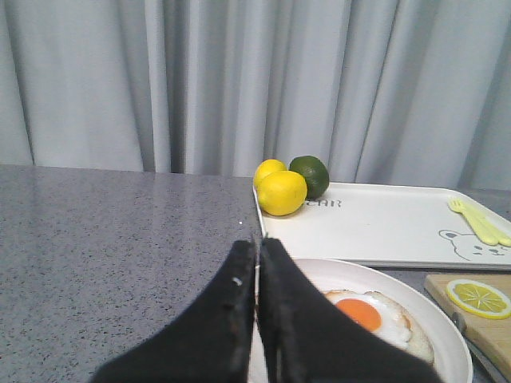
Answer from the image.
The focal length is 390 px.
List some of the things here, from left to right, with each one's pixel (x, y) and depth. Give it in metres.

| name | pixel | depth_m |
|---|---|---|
| yellow lemon | [265, 168] | 0.621 |
| yellow lemon | [280, 193] | 0.545 |
| white tray | [364, 224] | 0.567 |
| fried egg | [377, 313] | 0.335 |
| white plate | [453, 362] | 0.304 |
| lemon slice | [480, 299] | 0.378 |
| wooden cutting board | [493, 337] | 0.332 |

